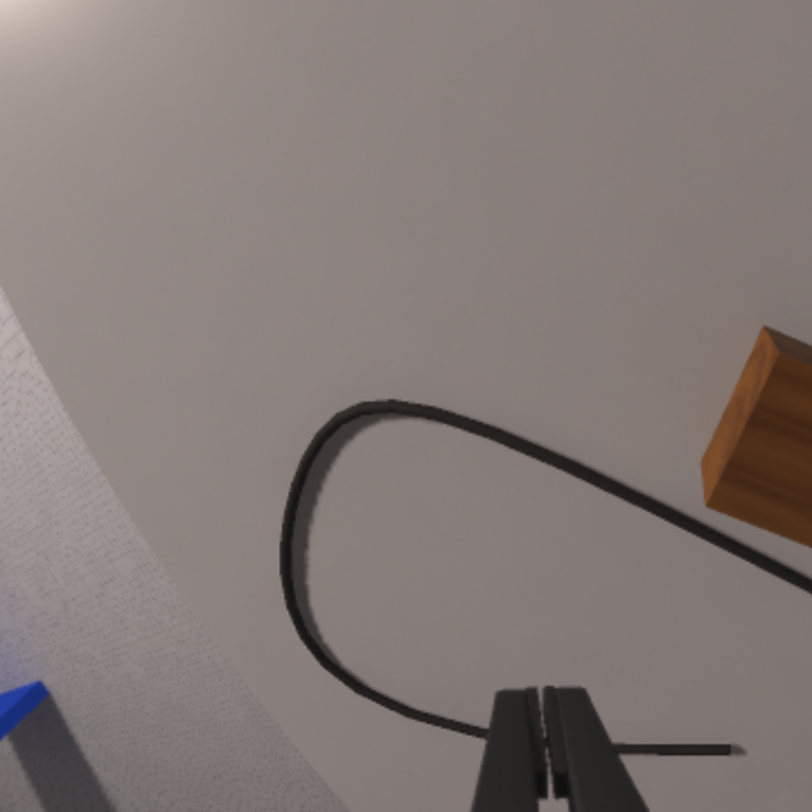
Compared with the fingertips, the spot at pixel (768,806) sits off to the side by 107 millimetres right.
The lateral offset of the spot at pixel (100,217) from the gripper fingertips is 151 millimetres left.
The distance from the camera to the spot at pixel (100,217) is 241 millimetres.
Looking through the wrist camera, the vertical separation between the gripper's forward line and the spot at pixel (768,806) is 130 millimetres down.
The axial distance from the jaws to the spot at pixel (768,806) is 97 millimetres.
